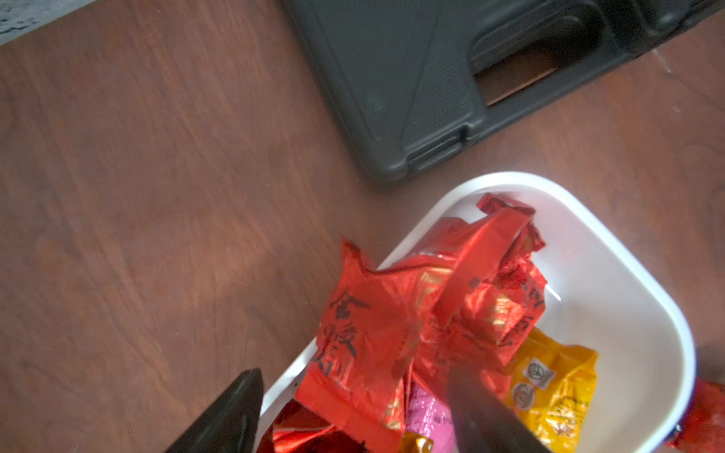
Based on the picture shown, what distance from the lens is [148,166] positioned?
0.213 metres

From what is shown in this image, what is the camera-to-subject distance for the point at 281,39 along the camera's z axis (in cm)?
20.4

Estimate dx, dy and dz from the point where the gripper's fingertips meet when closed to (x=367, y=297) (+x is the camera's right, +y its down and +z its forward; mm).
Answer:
(5, -19, 33)

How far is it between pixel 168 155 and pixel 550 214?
11.12 inches

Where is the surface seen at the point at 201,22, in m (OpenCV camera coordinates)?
(-0.129, -0.161, 0.208)

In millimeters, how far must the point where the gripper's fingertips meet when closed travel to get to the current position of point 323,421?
51

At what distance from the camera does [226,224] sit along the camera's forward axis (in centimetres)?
21.1

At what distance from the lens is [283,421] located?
0.129 metres

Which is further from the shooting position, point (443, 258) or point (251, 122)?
point (251, 122)

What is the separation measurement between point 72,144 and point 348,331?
282 millimetres

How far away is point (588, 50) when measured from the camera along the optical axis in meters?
0.157

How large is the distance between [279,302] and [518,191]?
7.30 inches

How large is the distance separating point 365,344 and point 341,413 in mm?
32

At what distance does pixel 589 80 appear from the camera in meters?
0.155

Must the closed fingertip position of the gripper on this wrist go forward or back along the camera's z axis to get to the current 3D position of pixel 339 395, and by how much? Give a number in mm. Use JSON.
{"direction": "forward", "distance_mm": 26}

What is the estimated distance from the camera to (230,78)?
20.8cm

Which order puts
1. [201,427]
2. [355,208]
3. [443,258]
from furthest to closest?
[355,208], [443,258], [201,427]

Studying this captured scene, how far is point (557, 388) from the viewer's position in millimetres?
141

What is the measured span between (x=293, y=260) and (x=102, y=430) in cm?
22.2

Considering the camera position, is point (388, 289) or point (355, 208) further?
point (355, 208)

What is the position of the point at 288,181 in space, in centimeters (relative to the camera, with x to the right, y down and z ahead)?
(-5.7, -3.8, 20.7)

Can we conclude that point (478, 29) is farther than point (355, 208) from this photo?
No

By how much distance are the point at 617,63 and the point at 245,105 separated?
0.252m

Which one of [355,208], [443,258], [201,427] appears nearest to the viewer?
[201,427]

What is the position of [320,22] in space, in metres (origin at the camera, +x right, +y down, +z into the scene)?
(-0.020, -0.105, 0.137)

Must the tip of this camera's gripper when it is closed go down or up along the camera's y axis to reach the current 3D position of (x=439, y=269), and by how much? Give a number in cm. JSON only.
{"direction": "up", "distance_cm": 3.3}

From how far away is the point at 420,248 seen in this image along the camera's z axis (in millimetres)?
134
